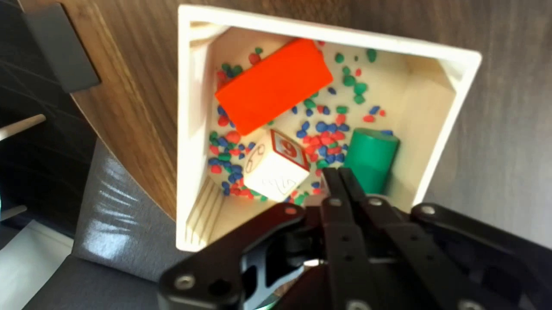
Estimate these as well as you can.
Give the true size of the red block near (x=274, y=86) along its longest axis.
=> roughly 6.0 cm
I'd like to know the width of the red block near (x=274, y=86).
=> roughly 3.1 cm
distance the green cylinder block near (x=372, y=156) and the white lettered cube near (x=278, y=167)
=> roughly 6.0 cm
